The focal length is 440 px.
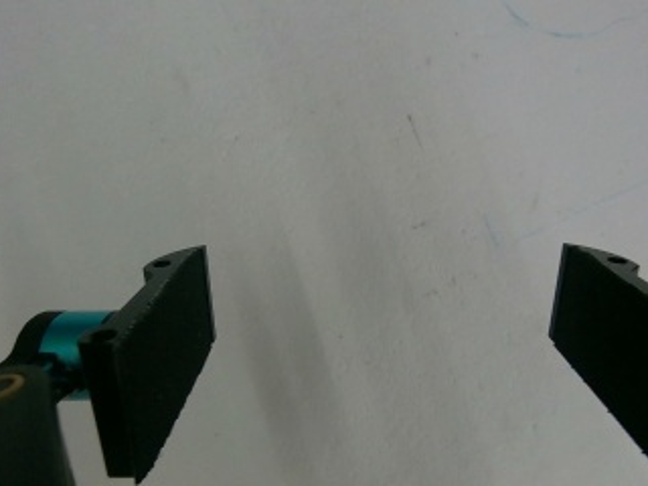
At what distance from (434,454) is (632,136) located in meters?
0.165

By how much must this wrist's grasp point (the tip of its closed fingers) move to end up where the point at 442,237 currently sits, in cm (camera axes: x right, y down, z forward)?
(3.7, -0.8, 6.7)

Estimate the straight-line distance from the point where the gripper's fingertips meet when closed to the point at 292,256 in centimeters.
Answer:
6.3

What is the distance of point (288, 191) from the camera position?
0.173 m

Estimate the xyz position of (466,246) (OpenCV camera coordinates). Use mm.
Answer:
(59, 1, 180)

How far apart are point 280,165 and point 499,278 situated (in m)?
0.100

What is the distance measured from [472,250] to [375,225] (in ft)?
0.138

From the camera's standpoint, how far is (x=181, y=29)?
0.176m

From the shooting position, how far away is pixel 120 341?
0.064 meters

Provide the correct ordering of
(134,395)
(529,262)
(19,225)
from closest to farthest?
(134,395) → (19,225) → (529,262)

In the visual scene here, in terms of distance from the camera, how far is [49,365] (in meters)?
0.072

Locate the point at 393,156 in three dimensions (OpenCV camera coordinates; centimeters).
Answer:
(2.9, -3.5, 18.0)

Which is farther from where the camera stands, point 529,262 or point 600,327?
point 529,262

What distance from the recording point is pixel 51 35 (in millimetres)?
169

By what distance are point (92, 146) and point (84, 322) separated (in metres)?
0.113

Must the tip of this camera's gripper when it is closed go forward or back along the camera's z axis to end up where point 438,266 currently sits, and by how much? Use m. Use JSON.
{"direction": "forward", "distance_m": 0.065}

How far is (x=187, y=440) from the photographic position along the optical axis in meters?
0.159

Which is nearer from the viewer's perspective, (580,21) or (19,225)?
(19,225)

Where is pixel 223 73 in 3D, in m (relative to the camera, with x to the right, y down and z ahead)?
(-0.040, -0.067, 0.176)

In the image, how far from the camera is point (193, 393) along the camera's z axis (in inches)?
6.34

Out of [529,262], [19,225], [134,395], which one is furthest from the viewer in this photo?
[529,262]

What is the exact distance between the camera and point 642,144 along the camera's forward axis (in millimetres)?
195

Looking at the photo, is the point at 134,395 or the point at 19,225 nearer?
the point at 134,395

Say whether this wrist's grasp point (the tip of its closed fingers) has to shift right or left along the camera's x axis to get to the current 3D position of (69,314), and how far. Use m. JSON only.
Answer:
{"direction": "left", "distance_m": 0.057}

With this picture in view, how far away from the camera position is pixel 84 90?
169mm

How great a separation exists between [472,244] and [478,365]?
49 millimetres

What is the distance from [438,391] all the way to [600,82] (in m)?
0.157
